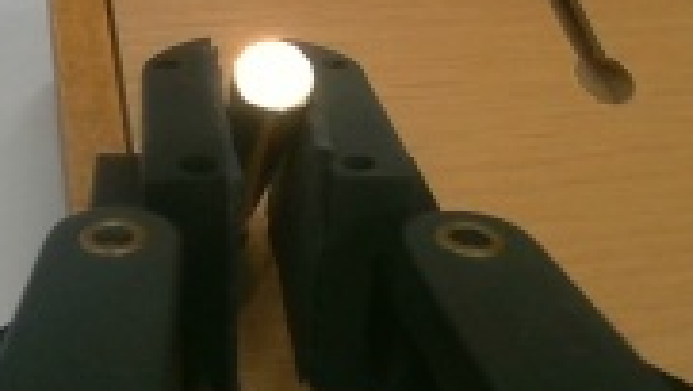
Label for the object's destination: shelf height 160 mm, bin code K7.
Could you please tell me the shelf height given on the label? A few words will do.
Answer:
160 mm
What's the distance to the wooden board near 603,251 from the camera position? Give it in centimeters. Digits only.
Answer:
13.0
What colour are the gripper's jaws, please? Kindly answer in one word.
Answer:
Black
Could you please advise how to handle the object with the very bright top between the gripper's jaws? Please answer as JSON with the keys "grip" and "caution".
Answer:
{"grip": "close the jaws gently and evenly on its opposite sides", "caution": "move slowly and check that it does not tilt or slip"}
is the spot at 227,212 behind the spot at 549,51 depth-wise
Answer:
No.
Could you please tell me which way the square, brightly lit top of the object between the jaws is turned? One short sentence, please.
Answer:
The brightly lit top is round, not square.
